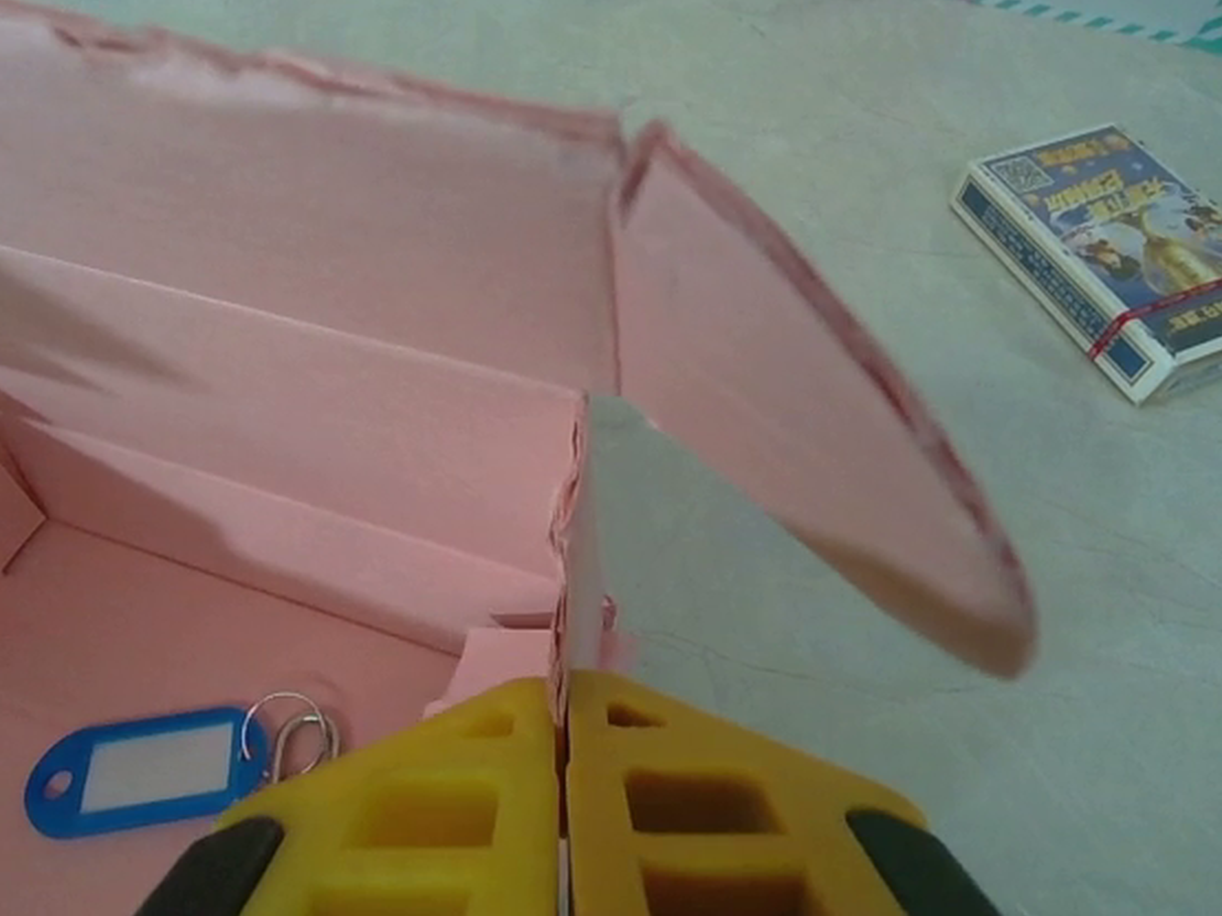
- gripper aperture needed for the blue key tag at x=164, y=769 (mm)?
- Around 21 mm.
